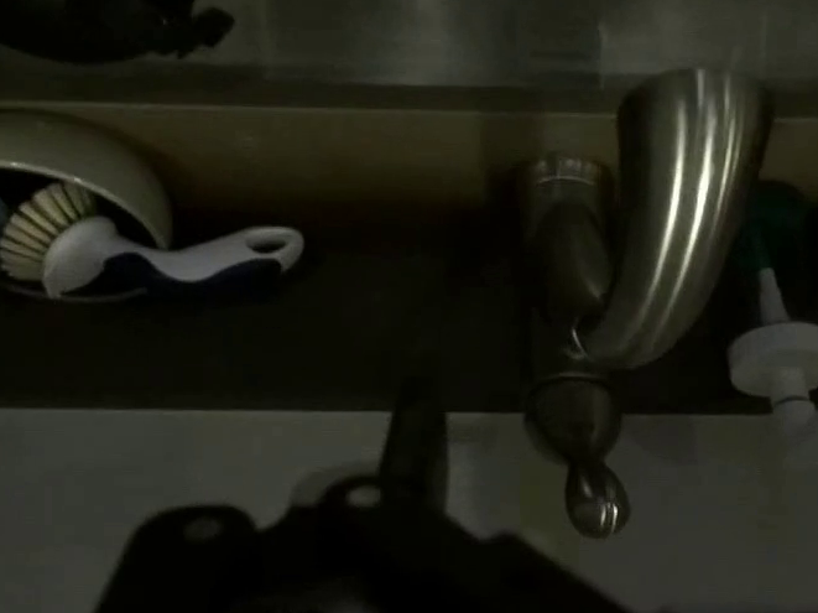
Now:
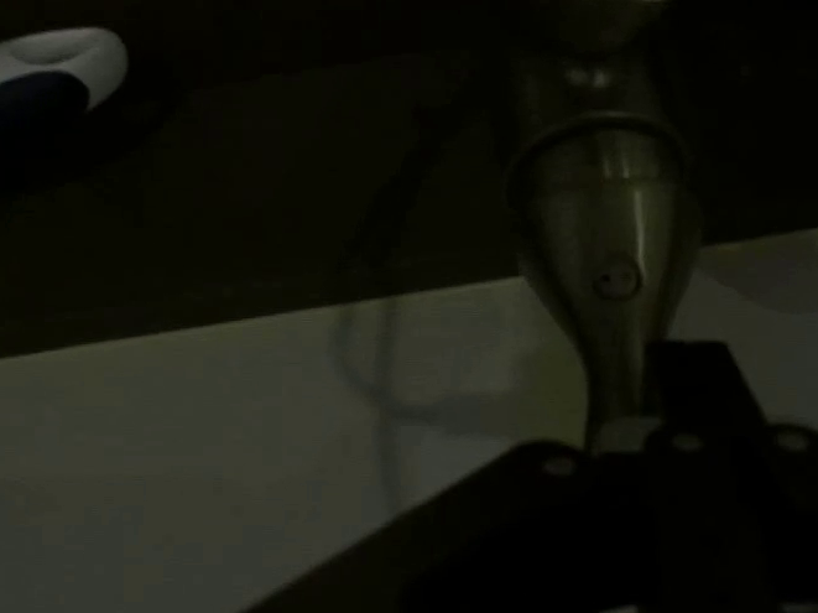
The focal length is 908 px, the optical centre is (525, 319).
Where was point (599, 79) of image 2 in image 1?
[578, 356]
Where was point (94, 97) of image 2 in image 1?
[283, 268]
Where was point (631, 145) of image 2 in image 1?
[591, 389]
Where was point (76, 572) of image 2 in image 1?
hidden
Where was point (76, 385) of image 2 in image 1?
[232, 435]
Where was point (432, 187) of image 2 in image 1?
[469, 348]
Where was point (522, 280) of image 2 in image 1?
[520, 419]
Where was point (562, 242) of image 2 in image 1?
[550, 434]
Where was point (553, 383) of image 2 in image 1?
[524, 483]
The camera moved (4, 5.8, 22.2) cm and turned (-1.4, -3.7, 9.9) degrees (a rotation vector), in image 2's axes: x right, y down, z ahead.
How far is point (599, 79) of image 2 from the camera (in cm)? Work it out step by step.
Match in image 1: (578, 356)
Lens distortion: small
With the camera's turn undone = (578, 356) rotated by (1.4, 3.7, -9.9) degrees = (641, 319)
Shift in y = 319 - 79 = 240 px
Pixels from centre = 319 - 319 = 0 px
Depth = (focal length * move down - pixels from centre * move ahead) / shift = (908 * 5.8 - 0 * 22.2) / 240 = (5266.4 - 0) / 240 = 5266.4 / 240 = 21.9 cm
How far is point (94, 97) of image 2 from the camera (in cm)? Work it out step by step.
Match in image 1: (283, 268)
Lens distortion: small
With the camera's turn undone = (283, 268) rotated by (1.4, 3.7, -9.9) degrees = (337, 284)
Shift in x = 337 - 94 = 243 px
Pixels from centre = 337 - 525 = -188 px
Depth = (focal length * move right - pixels from centre * move ahead) / shift = (908 * 4 - (-188) * 22.2) / 243 = (3632 - (-4173.6)) / 243 = 7805.6 / 243 = 32.1 cm
